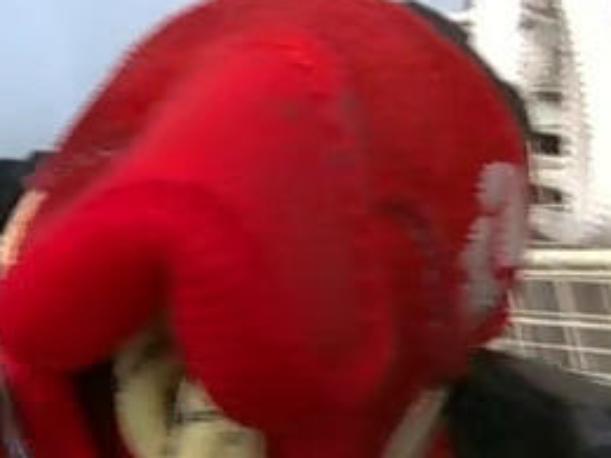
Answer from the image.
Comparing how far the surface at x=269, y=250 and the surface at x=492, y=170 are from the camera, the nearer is the surface at x=269, y=250.
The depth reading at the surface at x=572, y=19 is two hundred thirty-two millimetres.
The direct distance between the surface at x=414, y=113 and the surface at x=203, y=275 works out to twenty-seven millimetres.
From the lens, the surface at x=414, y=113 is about eighty-eight millimetres away.
